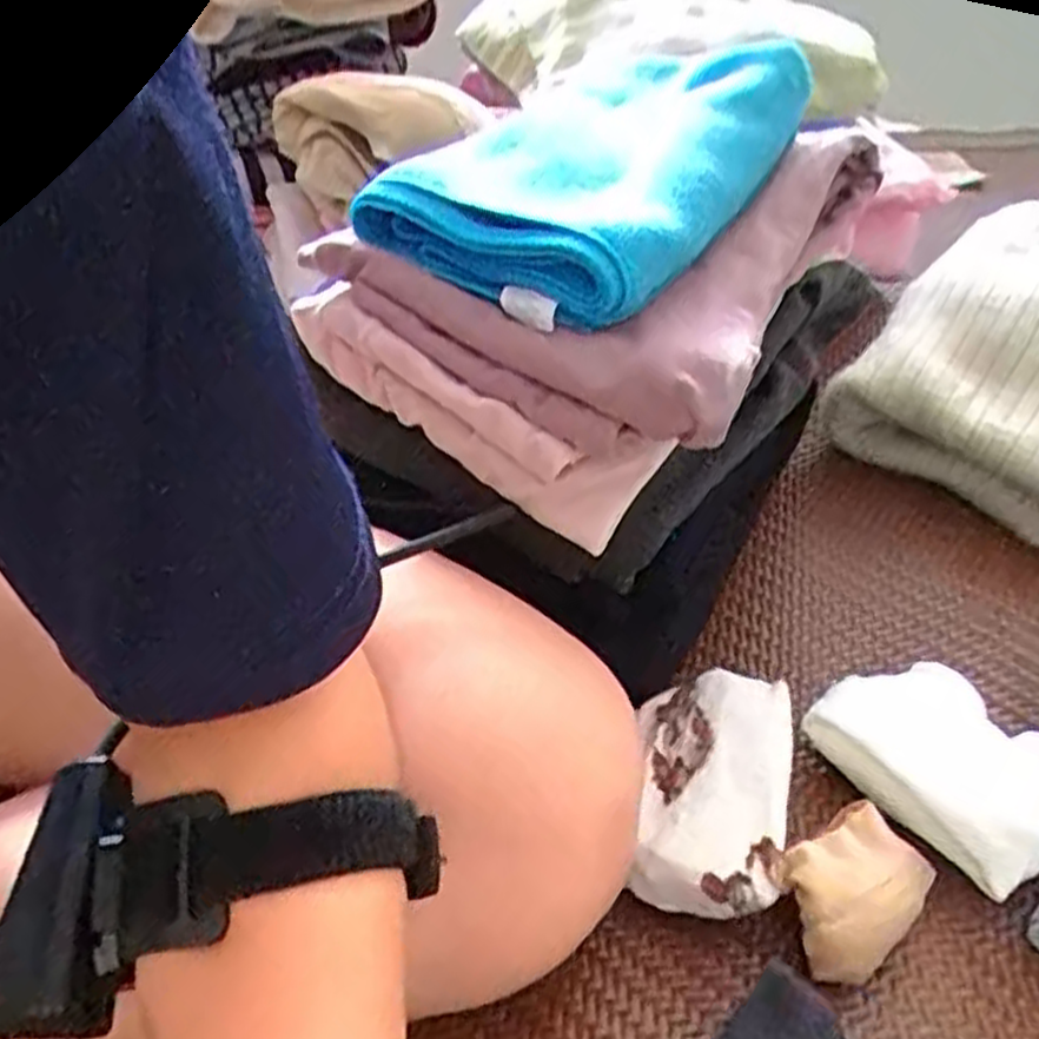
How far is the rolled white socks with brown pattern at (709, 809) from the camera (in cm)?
36.6
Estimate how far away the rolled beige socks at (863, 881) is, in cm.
34.8
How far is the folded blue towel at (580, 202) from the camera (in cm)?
38.7
